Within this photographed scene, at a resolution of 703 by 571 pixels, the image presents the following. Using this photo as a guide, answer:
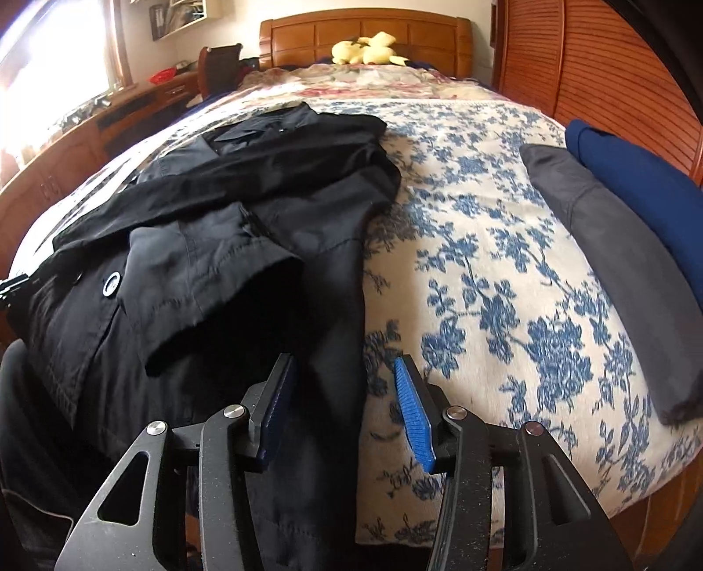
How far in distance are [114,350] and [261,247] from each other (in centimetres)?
13.8

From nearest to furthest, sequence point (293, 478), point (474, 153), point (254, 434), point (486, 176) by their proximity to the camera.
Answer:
point (254, 434) < point (293, 478) < point (486, 176) < point (474, 153)

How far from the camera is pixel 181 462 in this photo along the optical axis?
5.8 cm

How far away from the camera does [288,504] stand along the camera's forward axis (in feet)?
0.27

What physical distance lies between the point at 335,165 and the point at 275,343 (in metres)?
0.21

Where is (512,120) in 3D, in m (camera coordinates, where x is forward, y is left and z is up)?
(0.445, -0.394, 0.400)

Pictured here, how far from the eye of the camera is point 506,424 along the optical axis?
98mm

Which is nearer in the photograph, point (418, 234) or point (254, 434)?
point (254, 434)

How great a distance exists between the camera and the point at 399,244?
0.660 ft

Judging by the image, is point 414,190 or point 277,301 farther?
point 414,190

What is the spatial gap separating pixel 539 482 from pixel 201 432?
0.318ft

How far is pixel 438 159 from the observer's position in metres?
0.33

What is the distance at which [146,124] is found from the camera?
105.2 cm

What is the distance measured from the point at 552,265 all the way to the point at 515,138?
38.4 cm

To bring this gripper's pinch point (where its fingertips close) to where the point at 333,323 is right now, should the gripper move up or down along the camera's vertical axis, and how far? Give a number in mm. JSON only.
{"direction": "up", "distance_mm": 20}

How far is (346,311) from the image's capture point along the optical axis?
5.45 inches

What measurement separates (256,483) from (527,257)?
23.7cm

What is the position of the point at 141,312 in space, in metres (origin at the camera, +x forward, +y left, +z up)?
(0.115, 0.108, -0.011)

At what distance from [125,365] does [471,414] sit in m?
0.20

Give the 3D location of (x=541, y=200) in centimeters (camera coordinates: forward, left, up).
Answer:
(25.4, -24.3, 11.2)

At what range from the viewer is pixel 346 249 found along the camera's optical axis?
163mm

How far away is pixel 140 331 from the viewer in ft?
0.36

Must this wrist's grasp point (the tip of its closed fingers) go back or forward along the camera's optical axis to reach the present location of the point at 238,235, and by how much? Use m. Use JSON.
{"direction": "forward", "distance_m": 0.023}

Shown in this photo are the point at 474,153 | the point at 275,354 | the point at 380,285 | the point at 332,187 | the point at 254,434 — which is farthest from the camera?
the point at 474,153

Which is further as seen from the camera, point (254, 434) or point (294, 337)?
point (294, 337)

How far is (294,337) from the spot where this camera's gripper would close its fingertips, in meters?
0.03

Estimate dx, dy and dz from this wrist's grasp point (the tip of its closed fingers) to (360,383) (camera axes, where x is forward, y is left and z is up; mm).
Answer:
(-13, -6, -5)
